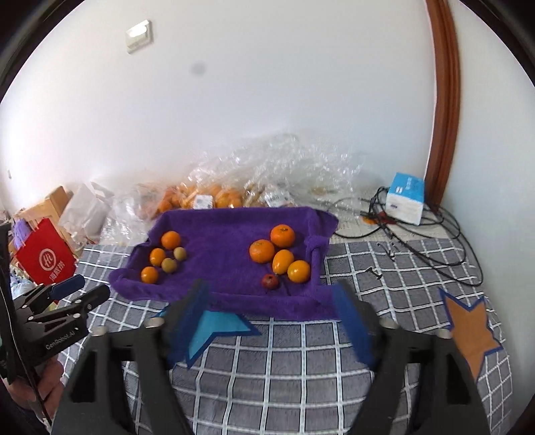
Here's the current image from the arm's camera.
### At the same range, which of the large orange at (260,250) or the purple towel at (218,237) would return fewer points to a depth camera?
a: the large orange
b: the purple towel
a

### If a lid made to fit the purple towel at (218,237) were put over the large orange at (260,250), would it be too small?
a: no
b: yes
a

